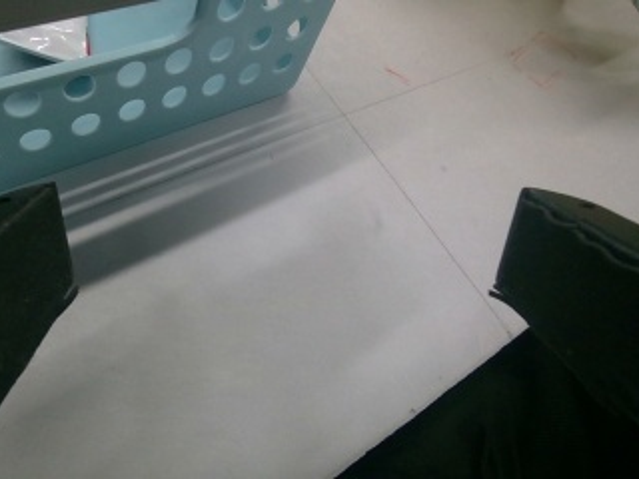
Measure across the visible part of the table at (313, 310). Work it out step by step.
Physical size ≈ 12.3 cm
Endpoints: (199, 132), (391, 431)
Size in the image = √((391 − 199)² + (431 − 132)²) = 355 px
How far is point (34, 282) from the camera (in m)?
0.074
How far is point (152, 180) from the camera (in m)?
0.154
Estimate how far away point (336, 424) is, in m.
0.130
